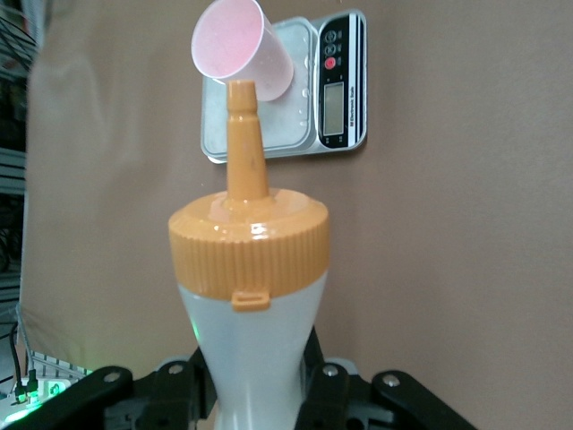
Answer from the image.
3D dist the pink cup at x=239, y=49 to the surface at x=129, y=316:
41.9cm
measured depth of the pink cup at x=239, y=49:
30.1cm
the surface at x=505, y=73 camera depth:
31.0cm
the sauce bottle at x=250, y=260-to-surface at x=392, y=353 depth gap:
24.9cm
nearer the camera, the surface at x=286, y=98 or the surface at x=129, y=316:
the surface at x=286, y=98
est. distance the surface at x=505, y=73 to the sauce bottle at x=250, y=260:
33.1cm
the surface at x=366, y=343-the surface at x=58, y=255 closer to camera:
the surface at x=366, y=343
